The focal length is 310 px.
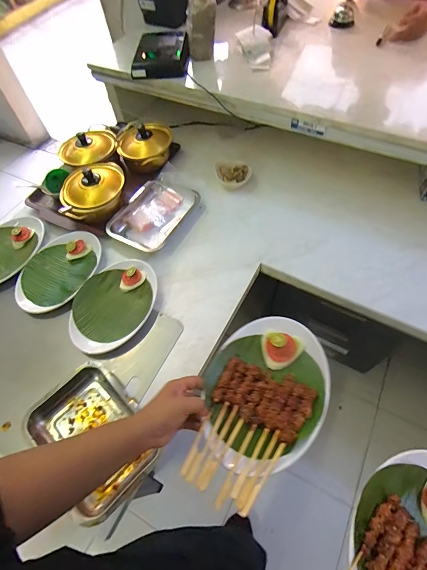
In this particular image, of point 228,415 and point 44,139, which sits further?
point 44,139

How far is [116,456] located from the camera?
0.408 m

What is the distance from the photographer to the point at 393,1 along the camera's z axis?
0.937 m

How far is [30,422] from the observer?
2.018ft

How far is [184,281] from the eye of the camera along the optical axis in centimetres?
80.5

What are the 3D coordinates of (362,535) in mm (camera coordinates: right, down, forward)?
(181, 304, 376)

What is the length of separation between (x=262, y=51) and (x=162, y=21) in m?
0.375

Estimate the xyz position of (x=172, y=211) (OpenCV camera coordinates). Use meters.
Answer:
(-0.122, -0.217, 0.911)

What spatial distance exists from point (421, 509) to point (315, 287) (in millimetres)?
484

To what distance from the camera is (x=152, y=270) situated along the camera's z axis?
79.2cm

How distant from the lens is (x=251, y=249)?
843 millimetres

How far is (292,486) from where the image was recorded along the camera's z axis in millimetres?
1198

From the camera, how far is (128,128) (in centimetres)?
97.4

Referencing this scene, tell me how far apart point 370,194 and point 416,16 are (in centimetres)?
48.9

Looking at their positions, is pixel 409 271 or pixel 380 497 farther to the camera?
pixel 409 271

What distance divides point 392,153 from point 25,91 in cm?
235.3

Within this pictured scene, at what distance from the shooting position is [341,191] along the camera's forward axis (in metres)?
0.920

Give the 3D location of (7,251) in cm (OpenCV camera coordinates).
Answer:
(-58.0, -9.5, 87.2)

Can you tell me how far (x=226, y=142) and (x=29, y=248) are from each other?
74.0 cm

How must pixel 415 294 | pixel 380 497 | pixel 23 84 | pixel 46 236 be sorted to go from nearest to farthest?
pixel 380 497 < pixel 415 294 < pixel 46 236 < pixel 23 84

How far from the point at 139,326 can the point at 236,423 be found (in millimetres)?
345

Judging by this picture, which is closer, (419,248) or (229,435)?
(229,435)

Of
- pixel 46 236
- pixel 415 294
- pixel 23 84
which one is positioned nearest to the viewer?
pixel 415 294
